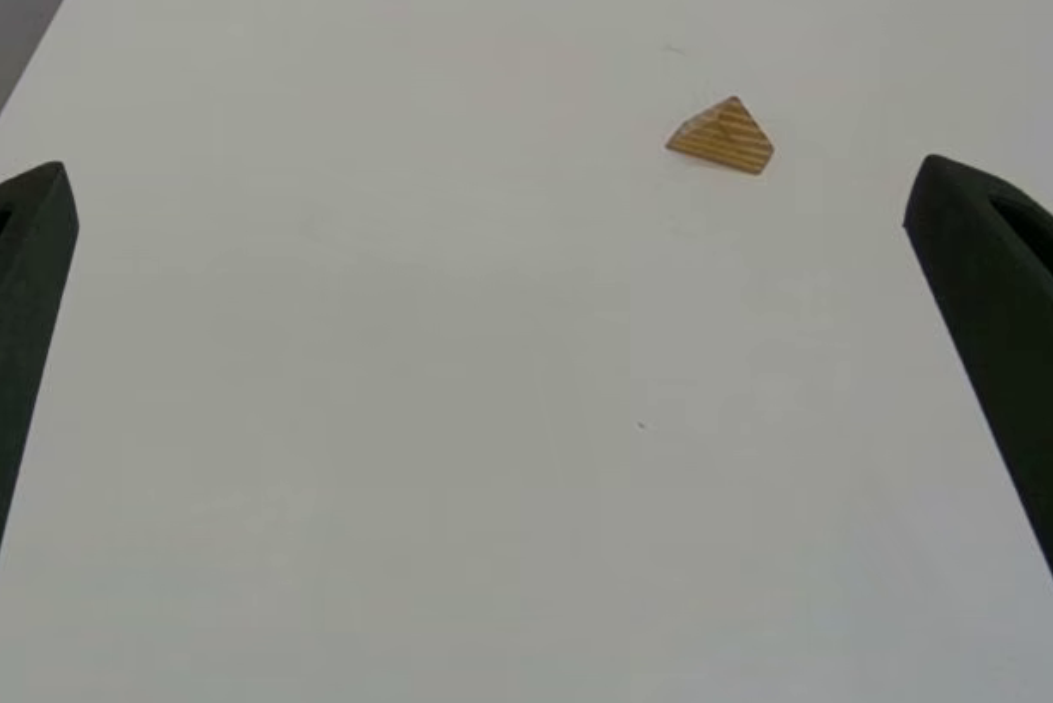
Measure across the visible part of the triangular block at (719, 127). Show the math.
True size ≈ 4.1 cm
Edges: (690, 119), (772, 143)
Size in pixels = √((772 - 690)² + (143 - 119)²) = 85 px
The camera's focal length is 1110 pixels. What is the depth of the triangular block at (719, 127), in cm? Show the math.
Distance from the camera = focal length · true size / size in pixels = 1110 · 4.1 / 85 = 53.5 cm
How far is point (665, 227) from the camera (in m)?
0.500
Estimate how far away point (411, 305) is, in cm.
46.6
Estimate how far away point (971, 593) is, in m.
0.356
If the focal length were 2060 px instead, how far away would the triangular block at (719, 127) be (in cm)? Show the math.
Distance from the camera = focal length · true size / size in pixels = 2060 · 4.1 / 85 = 99.4 cm
